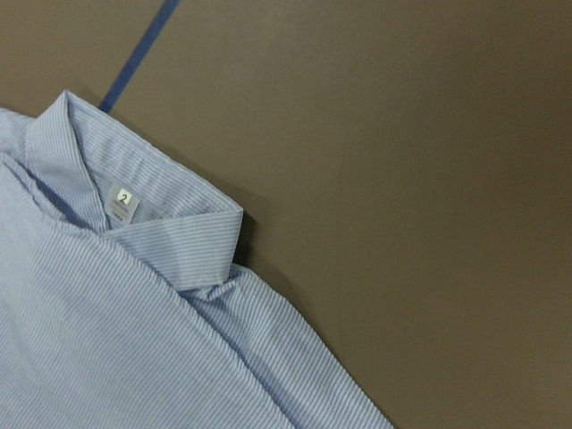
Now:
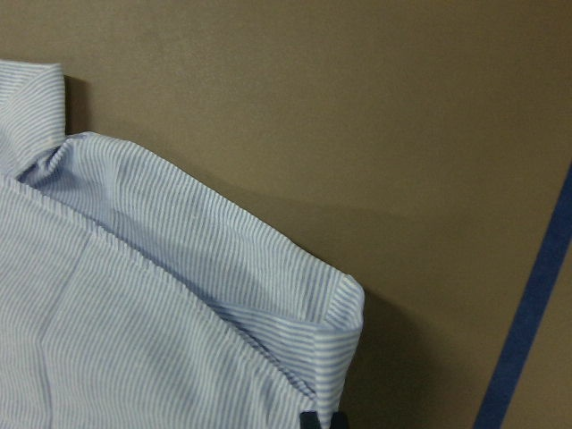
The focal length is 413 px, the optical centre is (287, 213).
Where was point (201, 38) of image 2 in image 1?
[377, 238]
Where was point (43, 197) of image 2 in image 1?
[198, 320]
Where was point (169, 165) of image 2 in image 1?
[314, 336]
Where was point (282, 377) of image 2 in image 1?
out of view
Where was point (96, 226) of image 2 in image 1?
[238, 358]
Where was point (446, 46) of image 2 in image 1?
out of view
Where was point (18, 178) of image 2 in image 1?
[180, 293]
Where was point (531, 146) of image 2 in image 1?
out of view
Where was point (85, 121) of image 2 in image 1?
[246, 257]
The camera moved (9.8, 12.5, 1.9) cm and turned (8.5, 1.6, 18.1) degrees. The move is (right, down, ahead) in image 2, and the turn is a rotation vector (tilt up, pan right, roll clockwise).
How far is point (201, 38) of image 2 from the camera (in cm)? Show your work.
In image 1: (377, 238)
Lens distortion: small
With the camera's turn undone = (377, 238) rotated by (-8.5, -1.6, -18.1) degrees = (379, 271)
Parallax in y = 271 - 38 = 233 px
Pixels from centre = 271 - 213 = 58 px
Depth = (focal length · move down - pixels from centre · move ahead) / parallax = (413 · 12.5 - 58 · 1.9) / 233 = (5162.5 - 110.2) / 233 = 5052.3 / 233 = 21.7 cm
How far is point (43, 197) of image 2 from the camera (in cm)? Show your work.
In image 1: (198, 320)
Lens distortion: small
With the camera's turn undone = (198, 320) rotated by (-8.5, -1.6, -18.1) degrees = (231, 415)
Parallax in y = 415 - 197 = 218 px
Pixels from centre = 415 - 213 = 202 px
Depth = (focal length · move down - pixels from centre · move ahead) / parallax = (413 · 12.5 - 202 · 1.9) / 218 = (5162.5 - 383.8) / 218 = 4778.7 / 218 = 21.9 cm
